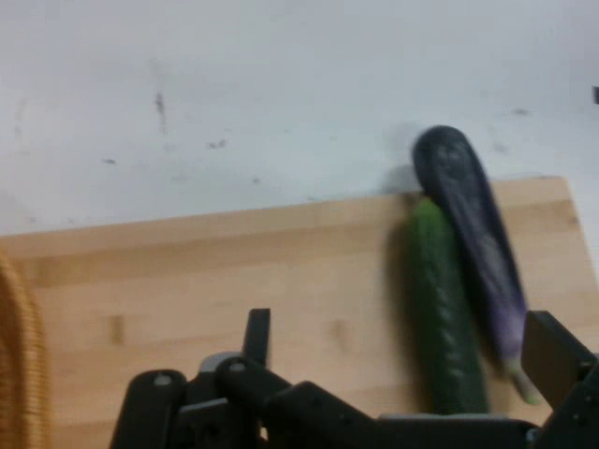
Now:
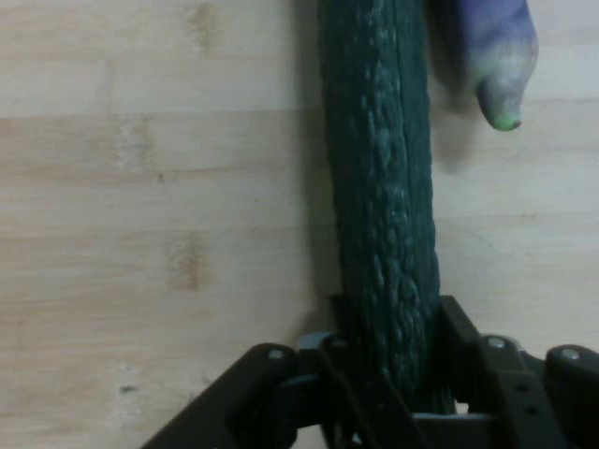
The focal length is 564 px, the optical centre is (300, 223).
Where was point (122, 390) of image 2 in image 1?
out of view
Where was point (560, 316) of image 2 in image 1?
out of view
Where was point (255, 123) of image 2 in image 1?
[377, 397]
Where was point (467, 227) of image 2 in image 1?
out of view
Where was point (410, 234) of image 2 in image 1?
out of view
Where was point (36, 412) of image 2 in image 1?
out of view
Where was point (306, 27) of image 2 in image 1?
[400, 331]
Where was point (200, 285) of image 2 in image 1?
out of view
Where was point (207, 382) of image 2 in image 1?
out of view
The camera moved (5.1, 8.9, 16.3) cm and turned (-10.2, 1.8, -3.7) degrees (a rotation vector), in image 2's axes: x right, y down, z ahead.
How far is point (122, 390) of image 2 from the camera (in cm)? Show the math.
Same point in image 1: out of view, so can't triangulate
Depth ≈ 20.5 cm
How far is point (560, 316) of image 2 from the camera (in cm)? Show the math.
Same point in image 1: out of view, so can't triangulate
Depth ≈ 22.1 cm
